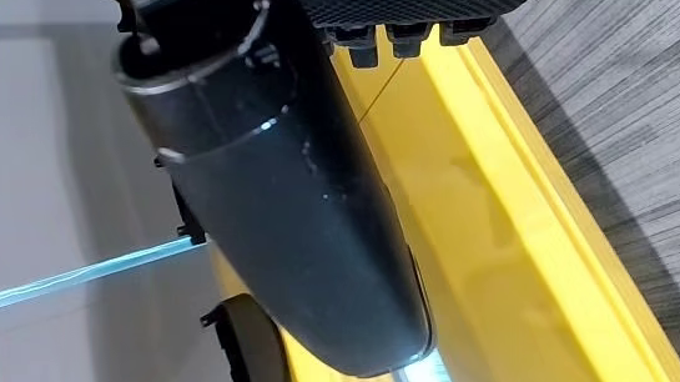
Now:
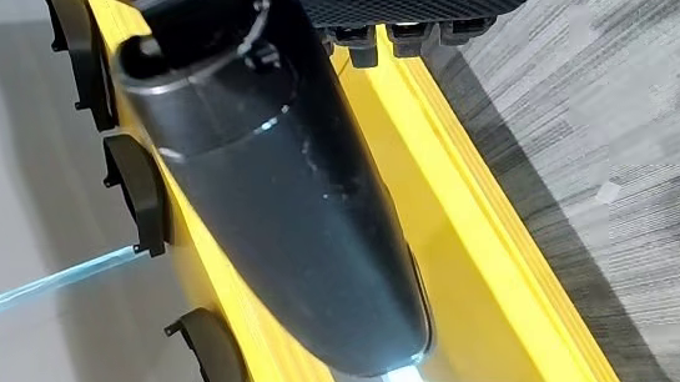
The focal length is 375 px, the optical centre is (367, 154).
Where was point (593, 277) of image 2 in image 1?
[676, 306]
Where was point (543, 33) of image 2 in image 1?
[624, 28]
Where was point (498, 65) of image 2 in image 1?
[570, 65]
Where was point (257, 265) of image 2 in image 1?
on the gripper
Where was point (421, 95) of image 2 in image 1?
[487, 88]
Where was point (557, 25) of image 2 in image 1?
[641, 19]
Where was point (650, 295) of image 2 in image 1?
out of view
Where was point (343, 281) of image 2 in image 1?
on the gripper
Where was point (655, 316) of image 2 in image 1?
out of view
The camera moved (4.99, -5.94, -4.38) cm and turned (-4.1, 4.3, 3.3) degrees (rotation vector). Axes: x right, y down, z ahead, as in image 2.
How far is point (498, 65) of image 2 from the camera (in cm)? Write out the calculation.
In image 1: (570, 65)
Lens distortion: small
Without the rotation = (570, 65) rotated by (4.1, -4.3, -3.3) degrees = (533, 29)
Parallax in y = 29 - 65 = -36 px
Pixels from centre = 29 - 154 = -125 px
Depth = (focal length × move down - pixels from centre × move ahead) / parallax = (375 × (-5.94) - (-125) × (-4.38)) / (-36) = (-2227.5 - 547.5) / (-36) = -2775 / (-36) = 77.1 cm
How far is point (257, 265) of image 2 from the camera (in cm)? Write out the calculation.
In image 1: it moves with the camera, so can't triangulate
Depth ≈ 7.0 cm
